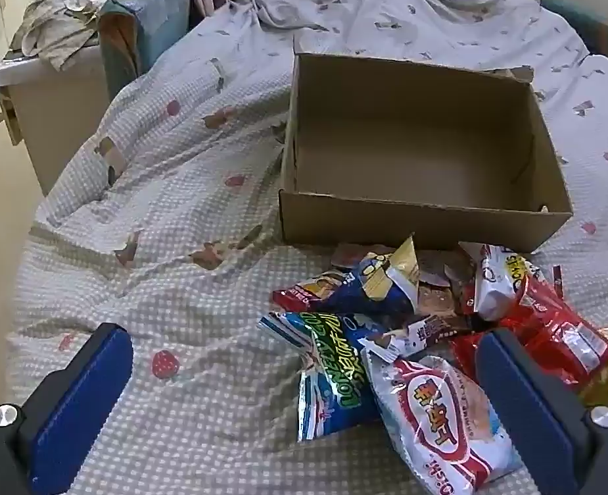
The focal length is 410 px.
Query: Say which is nearer to the lens: the cardboard box at x=421, y=222 or the spot at pixel x=288, y=240.
Result: the cardboard box at x=421, y=222
Query: How far from the camera would you say the spot at pixel x=82, y=212 is? (in cm) No need to be exact.
Result: roughly 43 centimetres
Query: Which of these is closer to the viewer: the spot at pixel x=247, y=307 or the spot at pixel x=332, y=361?
Result: the spot at pixel x=332, y=361
Query: The spot at pixel x=82, y=212 from the cardboard box at x=421, y=222, distance? (in cm) No need to be exact.
Result: roughly 38 centimetres
Query: depth check: the spot at pixel x=576, y=219 vs the spot at pixel x=565, y=68, which is farther
Result: the spot at pixel x=565, y=68
Query: Determine whether the spot at pixel x=232, y=57 is located at a distance greater than 200 centimetres from the camera. (Y/N)
Result: N
